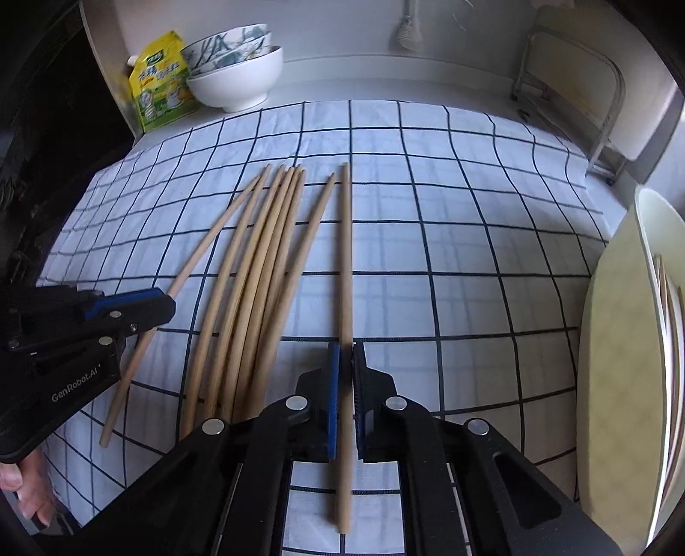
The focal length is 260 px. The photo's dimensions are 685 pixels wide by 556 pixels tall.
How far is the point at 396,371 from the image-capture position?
12.4 centimetres

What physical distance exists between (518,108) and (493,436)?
461mm

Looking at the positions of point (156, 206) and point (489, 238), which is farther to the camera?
point (156, 206)

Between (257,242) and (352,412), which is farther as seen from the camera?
(257,242)

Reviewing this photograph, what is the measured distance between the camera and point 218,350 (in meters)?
0.127

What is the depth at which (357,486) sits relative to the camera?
0.326 ft

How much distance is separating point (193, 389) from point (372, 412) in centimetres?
10.0

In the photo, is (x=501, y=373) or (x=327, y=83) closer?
(x=501, y=373)

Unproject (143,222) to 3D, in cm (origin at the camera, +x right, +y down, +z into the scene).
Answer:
(-18.8, -6.6, 18.9)

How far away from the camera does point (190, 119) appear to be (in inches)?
11.83

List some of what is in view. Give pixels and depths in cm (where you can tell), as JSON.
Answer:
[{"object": "pale yellow-green tray", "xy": [617, 342]}, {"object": "metal rack", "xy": [619, 95]}, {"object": "loose chopsticks", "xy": [257, 265], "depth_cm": 14.9}]

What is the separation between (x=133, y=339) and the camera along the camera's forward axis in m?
0.137

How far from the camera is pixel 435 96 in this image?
27.4cm

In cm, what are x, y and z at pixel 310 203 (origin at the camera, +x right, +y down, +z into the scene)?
(-2.3, -6.2, 17.7)

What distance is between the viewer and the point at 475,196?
0.175m

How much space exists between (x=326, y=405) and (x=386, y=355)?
56mm

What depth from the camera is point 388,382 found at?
91 mm

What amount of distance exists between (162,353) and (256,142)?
206mm
